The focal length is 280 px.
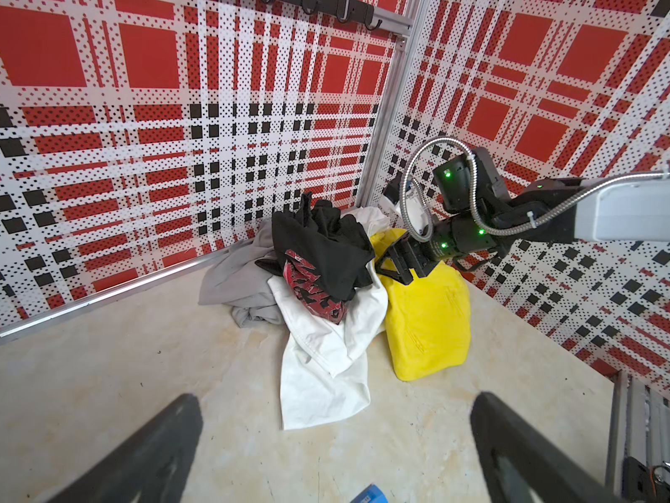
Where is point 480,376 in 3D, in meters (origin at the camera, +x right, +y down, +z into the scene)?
(0.269, 0.216, 0.523)

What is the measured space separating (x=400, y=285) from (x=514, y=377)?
0.290m

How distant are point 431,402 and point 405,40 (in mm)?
743

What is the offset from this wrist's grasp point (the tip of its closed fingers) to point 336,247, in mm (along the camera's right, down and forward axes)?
(4, -56, 331)

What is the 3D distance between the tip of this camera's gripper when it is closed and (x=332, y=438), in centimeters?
35.8

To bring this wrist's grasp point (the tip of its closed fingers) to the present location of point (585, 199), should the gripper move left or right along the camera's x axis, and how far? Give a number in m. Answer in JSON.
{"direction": "right", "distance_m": 0.258}

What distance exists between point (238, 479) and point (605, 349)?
0.751m

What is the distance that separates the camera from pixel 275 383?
43.6 cm

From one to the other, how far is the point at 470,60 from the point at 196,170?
0.624 metres

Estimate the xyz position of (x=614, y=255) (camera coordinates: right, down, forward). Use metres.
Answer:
(0.548, 0.008, 0.551)

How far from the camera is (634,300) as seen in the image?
551 millimetres

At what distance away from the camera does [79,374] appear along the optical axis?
0.392m

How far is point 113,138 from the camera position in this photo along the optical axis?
414 mm

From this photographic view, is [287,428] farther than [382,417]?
No

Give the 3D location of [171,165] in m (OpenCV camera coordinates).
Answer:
(-0.287, -0.142, 0.494)

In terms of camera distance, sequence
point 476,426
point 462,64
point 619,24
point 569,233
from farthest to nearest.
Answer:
point 462,64
point 619,24
point 569,233
point 476,426

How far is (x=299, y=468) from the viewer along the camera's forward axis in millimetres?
363

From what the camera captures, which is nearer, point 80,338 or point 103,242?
point 80,338

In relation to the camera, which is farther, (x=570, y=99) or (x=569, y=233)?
(x=570, y=99)

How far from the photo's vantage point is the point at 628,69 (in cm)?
46.9

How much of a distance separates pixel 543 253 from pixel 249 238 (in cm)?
69.7

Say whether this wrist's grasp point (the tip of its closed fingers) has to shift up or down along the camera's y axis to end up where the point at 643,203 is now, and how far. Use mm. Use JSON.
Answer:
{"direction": "up", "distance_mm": 93}

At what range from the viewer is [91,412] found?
1.192 feet

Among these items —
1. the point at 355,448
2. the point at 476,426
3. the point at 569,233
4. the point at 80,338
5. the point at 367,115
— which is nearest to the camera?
the point at 476,426

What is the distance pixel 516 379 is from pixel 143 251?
75.1 cm

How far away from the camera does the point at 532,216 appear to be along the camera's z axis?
1.022ft

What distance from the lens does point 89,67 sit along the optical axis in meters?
0.352
